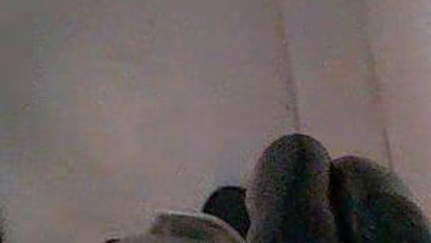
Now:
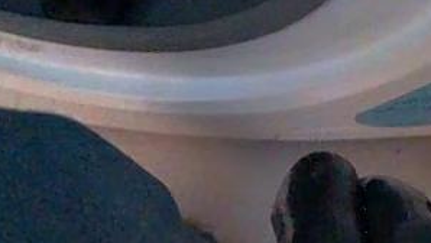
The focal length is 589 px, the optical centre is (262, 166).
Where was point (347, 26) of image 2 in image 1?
out of view
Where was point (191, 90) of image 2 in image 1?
out of view
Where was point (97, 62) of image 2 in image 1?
out of view
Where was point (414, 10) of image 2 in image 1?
out of view
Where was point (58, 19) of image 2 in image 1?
out of view
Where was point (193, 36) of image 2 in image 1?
out of view
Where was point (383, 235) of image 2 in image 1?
on the gripper
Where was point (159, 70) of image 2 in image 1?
out of view
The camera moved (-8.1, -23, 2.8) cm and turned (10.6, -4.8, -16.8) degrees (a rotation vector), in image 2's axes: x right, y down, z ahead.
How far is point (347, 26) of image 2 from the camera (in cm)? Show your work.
In image 1: out of view, so can't triangulate
Depth by eye ≈ 35.2 cm
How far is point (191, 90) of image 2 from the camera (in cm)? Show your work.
In image 1: out of view, so can't triangulate
Depth by eye ≈ 48.1 cm
